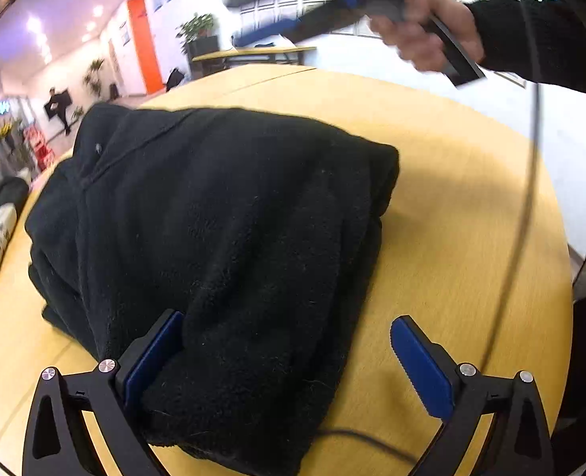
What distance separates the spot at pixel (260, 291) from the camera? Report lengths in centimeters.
The camera is 10.4 cm from the spot at pixel (260, 291).

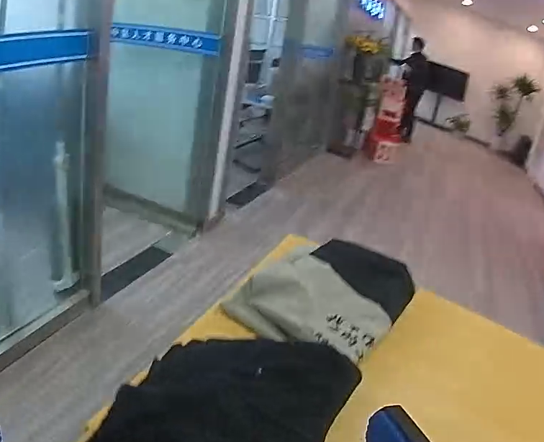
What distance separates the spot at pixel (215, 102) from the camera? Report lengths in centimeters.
The camera is 246.3 cm from the spot at pixel (215, 102).

